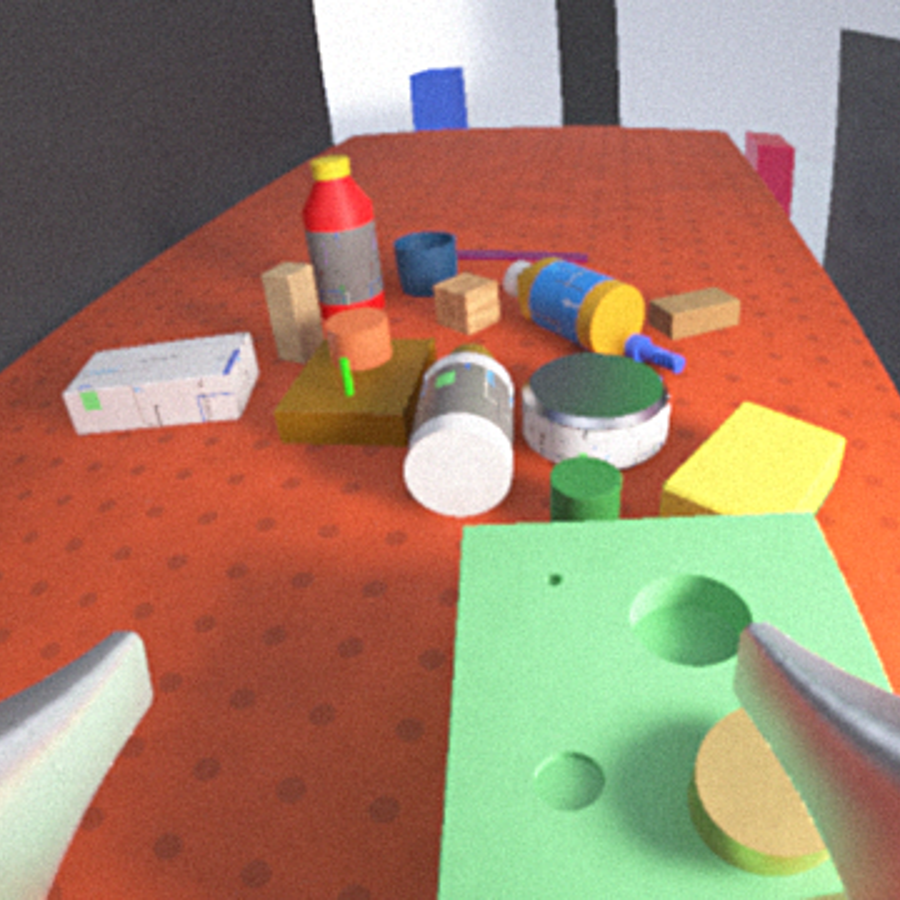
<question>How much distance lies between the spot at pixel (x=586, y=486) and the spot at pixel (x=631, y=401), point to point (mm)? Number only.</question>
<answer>75</answer>
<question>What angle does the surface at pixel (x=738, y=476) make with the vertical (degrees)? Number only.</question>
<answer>90</answer>
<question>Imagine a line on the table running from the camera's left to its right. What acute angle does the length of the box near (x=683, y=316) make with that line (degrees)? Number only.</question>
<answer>20</answer>
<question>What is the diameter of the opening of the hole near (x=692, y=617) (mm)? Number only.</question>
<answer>40</answer>
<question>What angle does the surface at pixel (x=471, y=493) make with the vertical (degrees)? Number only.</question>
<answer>0</answer>
